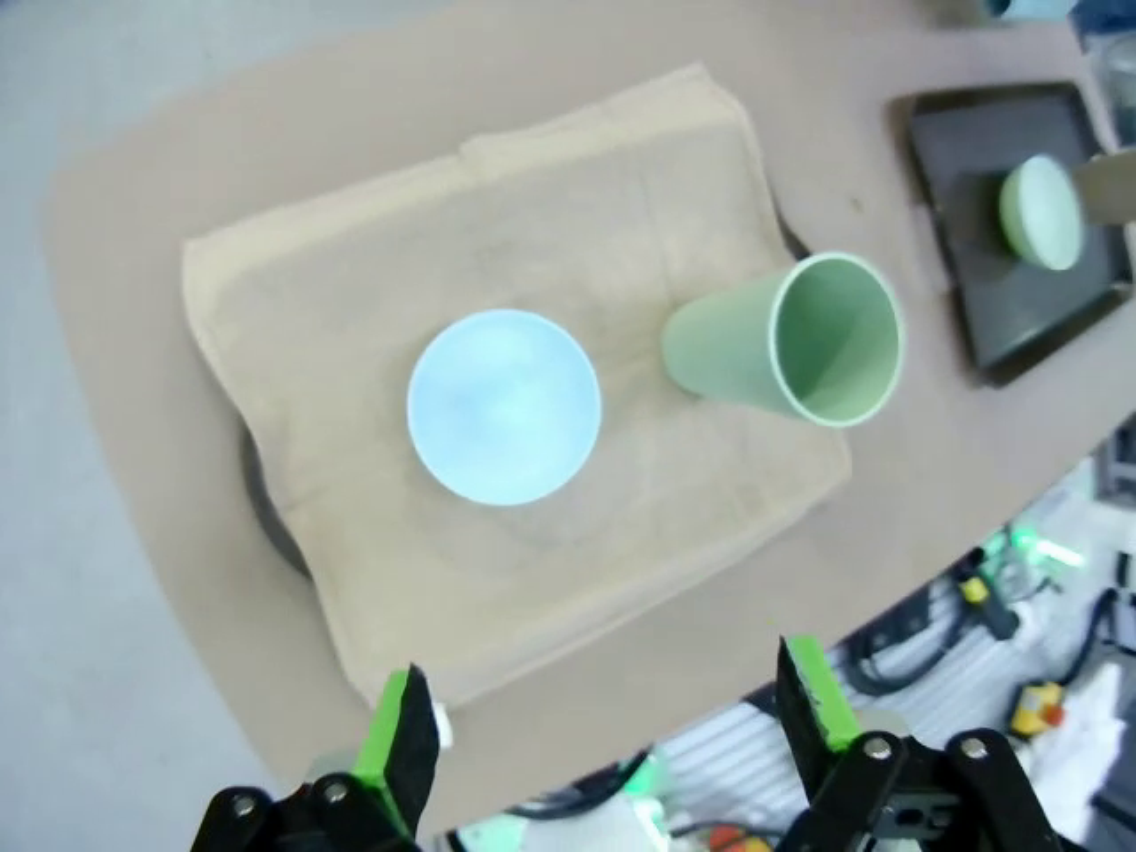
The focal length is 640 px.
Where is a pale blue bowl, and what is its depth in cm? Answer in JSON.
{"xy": [503, 398], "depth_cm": 38.8}
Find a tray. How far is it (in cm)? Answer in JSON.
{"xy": [1023, 309], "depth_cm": 50.6}
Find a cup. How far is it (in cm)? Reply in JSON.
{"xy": [806, 341], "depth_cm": 36.1}
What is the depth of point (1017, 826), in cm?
6.5
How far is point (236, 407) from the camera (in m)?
0.37
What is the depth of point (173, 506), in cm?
36.6
